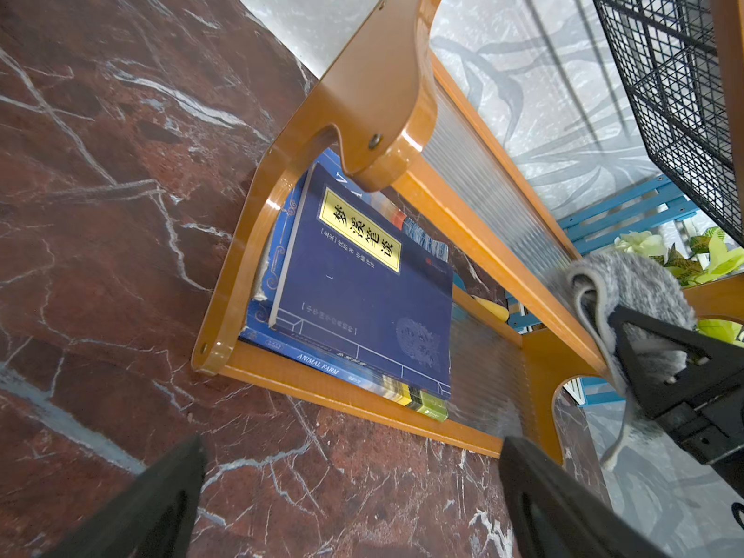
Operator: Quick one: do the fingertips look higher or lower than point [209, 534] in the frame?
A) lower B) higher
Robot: B
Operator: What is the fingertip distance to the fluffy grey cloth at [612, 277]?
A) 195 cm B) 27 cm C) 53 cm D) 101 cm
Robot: B
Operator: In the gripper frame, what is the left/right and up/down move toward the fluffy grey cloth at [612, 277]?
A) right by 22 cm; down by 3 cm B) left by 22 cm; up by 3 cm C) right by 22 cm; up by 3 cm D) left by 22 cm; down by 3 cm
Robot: A
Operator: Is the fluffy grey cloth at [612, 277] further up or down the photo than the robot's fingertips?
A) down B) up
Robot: B
